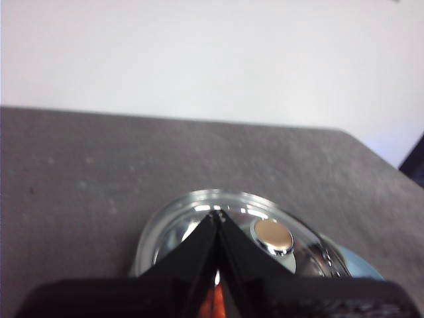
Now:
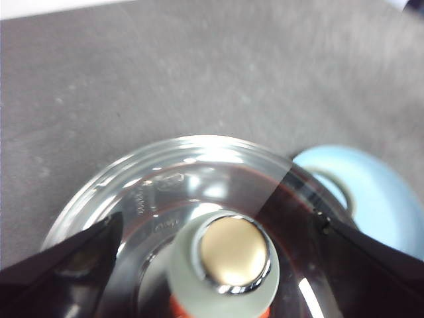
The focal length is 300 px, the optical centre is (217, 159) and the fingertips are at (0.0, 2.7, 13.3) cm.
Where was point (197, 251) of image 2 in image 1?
[253, 233]
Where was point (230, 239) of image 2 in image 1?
[271, 232]
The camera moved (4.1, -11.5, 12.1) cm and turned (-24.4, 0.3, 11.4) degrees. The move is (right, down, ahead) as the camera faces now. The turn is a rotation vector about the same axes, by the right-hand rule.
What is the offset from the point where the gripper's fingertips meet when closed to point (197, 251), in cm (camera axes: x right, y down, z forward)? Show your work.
In image 1: (253, 233)
Lens distortion: small
Corrected for the turn = (253, 233) rotated by (24.4, -0.3, -11.4) degrees = (252, 96)
Shift in y = 96 - 251 = -155 px
Pixels from centre = 96 - 159 = -63 px
Depth = (focal length * move down - pixels from centre * move ahead) / shift = (300 * (-11.5) - (-63) * 12.1) / (-155) = (-3450 - (-762.3)) / (-155) = -2687.7 / (-155) = 17.3 cm
Right of the camera = (x - centre x) * depth / focal length = (197 - 217) * 17.3 / 300 = -1.2 cm
Down from the camera = (y - centre y) * depth / focal length = (251 - 159) * 17.3 / 300 = 5.3 cm
Offset = (right, down, depth) - fingertips = (-1.2, 5.3, 17.3) - (0.0, 2.7, 13.3) = (-1.2, 2.6, 4.0) cm
Between the fingers? no
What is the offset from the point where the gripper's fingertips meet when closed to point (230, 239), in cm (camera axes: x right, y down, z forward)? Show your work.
In image 1: (271, 232)
Lens distortion: small
Corrected for the turn = (271, 232) rotated by (24.4, -0.3, -11.4) degrees = (270, 91)
Shift in y = 91 - 239 = -148 px
Pixels from centre = 91 - 159 = -68 px
Depth = (focal length * move down - pixels from centre * move ahead) / shift = (300 * (-11.5) - (-68) * 12.1) / (-148) = (-3450 - (-822.8)) / (-148) = -2627.2 / (-148) = 17.8 cm
Right of the camera = (x - centre x) * depth / focal length = (230 - 217) * 17.8 / 300 = 0.8 cm
Down from the camera = (y - centre y) * depth / focal length = (239 - 159) * 17.8 / 300 = 4.7 cm
Offset = (right, down, depth) - fingertips = (0.8, 4.7, 17.8) - (0.0, 2.7, 13.3) = (0.8, 2.0, 4.5) cm
Between the fingers? no
